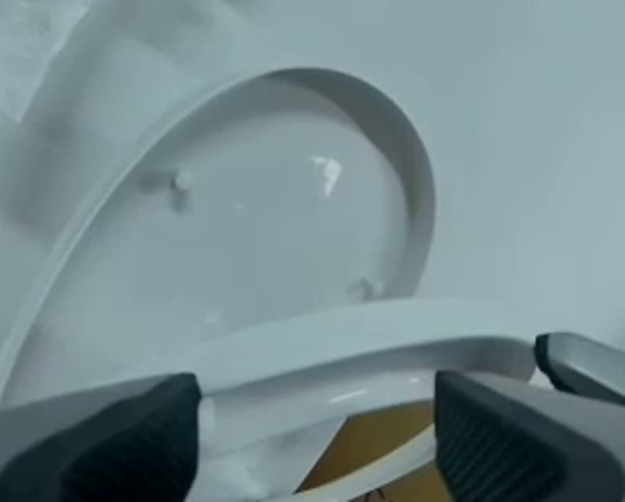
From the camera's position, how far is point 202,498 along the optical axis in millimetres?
397

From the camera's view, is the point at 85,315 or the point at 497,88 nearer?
the point at 85,315

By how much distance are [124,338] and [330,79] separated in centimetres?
29.7

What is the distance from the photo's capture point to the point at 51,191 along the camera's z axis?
423 mm

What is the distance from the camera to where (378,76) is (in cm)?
48.8

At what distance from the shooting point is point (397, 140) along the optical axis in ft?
1.104

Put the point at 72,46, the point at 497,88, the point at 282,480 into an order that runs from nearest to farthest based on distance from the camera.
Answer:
the point at 72,46
the point at 282,480
the point at 497,88

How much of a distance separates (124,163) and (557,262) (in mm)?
1153

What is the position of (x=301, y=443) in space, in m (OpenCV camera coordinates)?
(-0.016, 0.269, 0.457)

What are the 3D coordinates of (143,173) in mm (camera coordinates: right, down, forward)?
(-128, -57, 240)

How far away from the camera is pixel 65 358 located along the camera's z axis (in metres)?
0.274

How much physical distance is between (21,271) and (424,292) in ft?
2.604

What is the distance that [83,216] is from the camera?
0.698 feet

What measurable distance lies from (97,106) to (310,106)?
30.6 centimetres

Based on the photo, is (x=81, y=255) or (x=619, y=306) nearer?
(x=81, y=255)

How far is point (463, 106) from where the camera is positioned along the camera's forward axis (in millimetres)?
562

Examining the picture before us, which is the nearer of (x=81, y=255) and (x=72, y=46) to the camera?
(x=81, y=255)

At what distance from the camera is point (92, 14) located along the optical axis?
0.329m

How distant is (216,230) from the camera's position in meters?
0.299

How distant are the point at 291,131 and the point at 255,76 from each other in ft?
0.245

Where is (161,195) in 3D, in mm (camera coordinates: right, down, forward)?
(-122, -43, 262)

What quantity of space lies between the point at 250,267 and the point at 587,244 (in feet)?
3.792

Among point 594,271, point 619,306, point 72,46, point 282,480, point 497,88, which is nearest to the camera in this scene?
point 72,46
